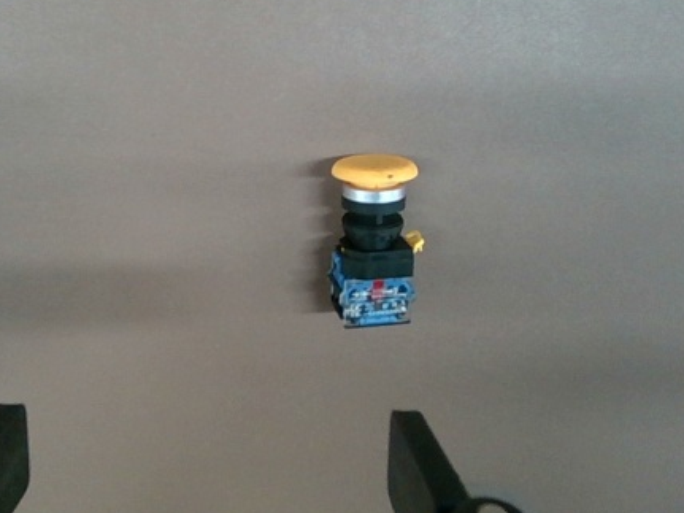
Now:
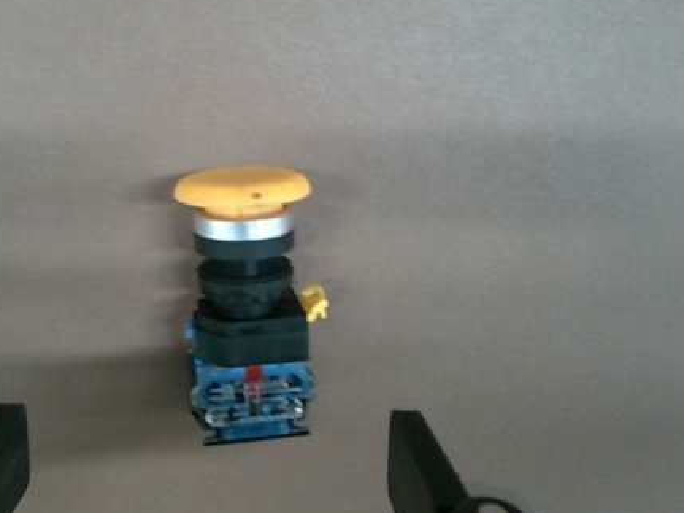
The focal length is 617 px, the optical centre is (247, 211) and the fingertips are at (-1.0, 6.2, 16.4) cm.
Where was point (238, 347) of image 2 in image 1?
[369, 267]
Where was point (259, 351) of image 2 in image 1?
[382, 270]
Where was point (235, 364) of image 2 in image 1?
[367, 278]
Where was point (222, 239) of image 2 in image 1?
[362, 201]
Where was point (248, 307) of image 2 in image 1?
[376, 243]
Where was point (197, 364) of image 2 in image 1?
[342, 277]
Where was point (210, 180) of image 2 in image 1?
[356, 164]
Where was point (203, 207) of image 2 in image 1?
[351, 181]
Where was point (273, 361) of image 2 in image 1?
[391, 276]
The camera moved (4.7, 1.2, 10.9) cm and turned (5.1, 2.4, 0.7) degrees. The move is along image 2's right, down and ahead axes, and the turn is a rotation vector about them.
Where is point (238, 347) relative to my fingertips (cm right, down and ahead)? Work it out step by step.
In image 1: (369, 267)
Lens distortion: small
With the camera's turn undone = (369, 267) rotated by (-5.1, -2.4, -0.7) degrees = (345, 321)
Disparity in x = 345 - 238 = 107 px
Pixels from centre = 345 - 247 = 98 px
Depth = (focal length * move right - pixels from centre * move ahead) / disparity = (617 * 4.7 - 98 * 10.9) / 107 = (2899.9 - 1068.2) / 107 = 1831.7 / 107 = 17.1 cm
Right of the camera = (x - centre x) * depth / focal length = (238 - 247) * 17.1 / 617 = -0.2 cm
Down from the camera = (y - centre y) * depth / focal length = (347 - 211) * 17.1 / 617 = 3.8 cm
Offset = (right, down, depth) - fingertips = (-0.2, 3.8, 17.1) - (-1.0, 6.2, 16.4) = (0.8, -2.4, 0.7) cm
Would closing now pinch that exact spot? no
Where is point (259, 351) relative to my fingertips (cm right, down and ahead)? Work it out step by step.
In image 1: (382, 270)
Lens distortion: small
With the camera's turn undone = (382, 270) rotated by (-5.1, -2.4, -0.7) degrees = (358, 324)
Disparity in x = 358 - 259 = 99 px
Pixels from centre = 358 - 247 = 111 px
Depth = (focal length * move right - pixels from centre * move ahead) / disparity = (617 * 4.7 - 111 * 10.9) / 99 = (2899.9 - 1209.9) / 99 = 1690 / 99 = 17.1 cm
Right of the camera = (x - centre x) * depth / focal length = (259 - 247) * 17.1 / 617 = 0.3 cm
Down from the camera = (y - centre y) * depth / focal length = (351 - 211) * 17.1 / 617 = 3.9 cm
Offset = (right, down, depth) - fingertips = (0.3, 3.9, 17.1) - (-1.0, 6.2, 16.4) = (1.3, -2.3, 0.7) cm
Would closing now pinch that exact spot? no
